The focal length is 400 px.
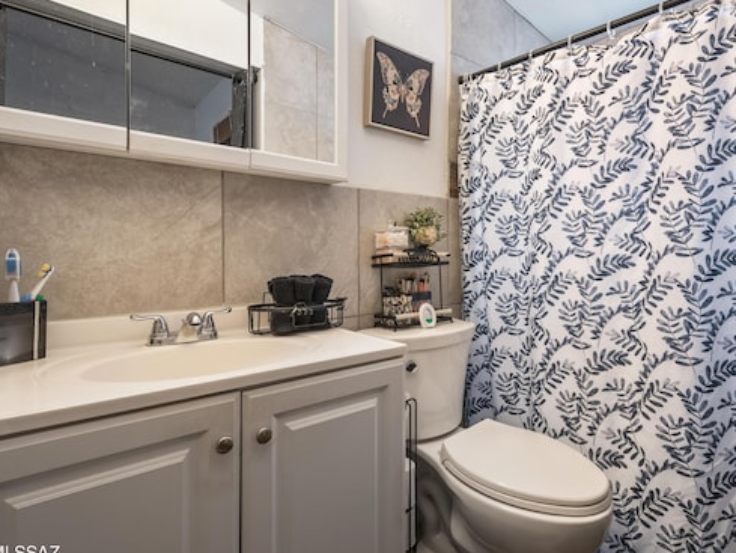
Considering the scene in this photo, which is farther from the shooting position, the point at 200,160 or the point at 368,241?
the point at 368,241

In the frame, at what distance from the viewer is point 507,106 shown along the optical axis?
1.57 metres

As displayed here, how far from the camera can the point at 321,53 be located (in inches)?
52.2

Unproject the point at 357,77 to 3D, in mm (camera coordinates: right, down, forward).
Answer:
(-32, -765, 1512)

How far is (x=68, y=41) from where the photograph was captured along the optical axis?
3.23ft

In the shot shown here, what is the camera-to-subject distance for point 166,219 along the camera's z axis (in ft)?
3.80

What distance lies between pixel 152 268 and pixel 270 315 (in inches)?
13.0

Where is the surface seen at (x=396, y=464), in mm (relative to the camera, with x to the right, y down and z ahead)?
(79, 471, 1022)

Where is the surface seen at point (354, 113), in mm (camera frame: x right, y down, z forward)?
(-43, -623, 1510)

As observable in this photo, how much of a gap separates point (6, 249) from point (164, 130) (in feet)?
1.43

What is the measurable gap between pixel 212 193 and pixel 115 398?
68cm

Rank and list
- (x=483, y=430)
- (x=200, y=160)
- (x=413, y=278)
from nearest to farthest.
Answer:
(x=200, y=160), (x=483, y=430), (x=413, y=278)

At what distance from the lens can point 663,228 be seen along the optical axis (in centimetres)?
113

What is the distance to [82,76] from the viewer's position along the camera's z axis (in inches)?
39.2

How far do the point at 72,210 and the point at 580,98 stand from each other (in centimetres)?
157

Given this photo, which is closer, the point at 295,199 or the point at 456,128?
the point at 295,199

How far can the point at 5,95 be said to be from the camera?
917mm

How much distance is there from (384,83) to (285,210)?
665mm

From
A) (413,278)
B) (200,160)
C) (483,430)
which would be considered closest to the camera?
(200,160)

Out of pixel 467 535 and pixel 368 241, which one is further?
pixel 368 241

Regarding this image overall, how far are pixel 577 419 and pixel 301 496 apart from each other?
3.29ft

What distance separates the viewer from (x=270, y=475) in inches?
33.1

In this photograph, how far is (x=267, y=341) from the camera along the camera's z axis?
45.0 inches
